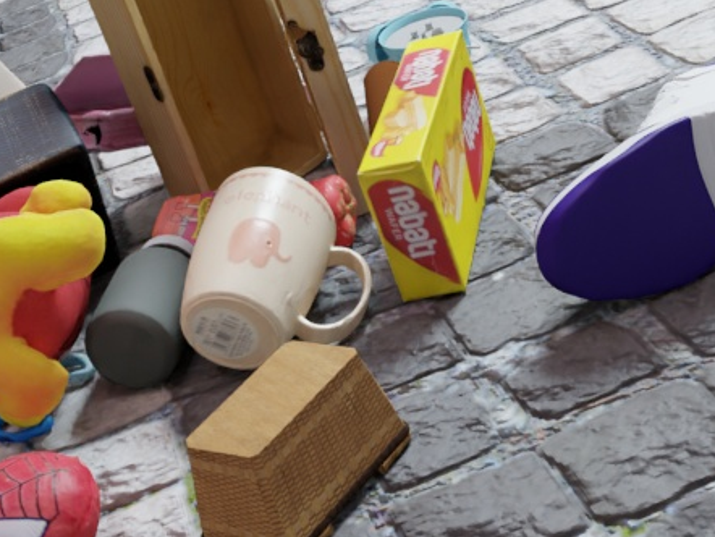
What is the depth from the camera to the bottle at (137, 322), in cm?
92.8
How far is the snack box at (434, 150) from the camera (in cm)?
94.1
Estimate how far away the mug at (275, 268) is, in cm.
89.1
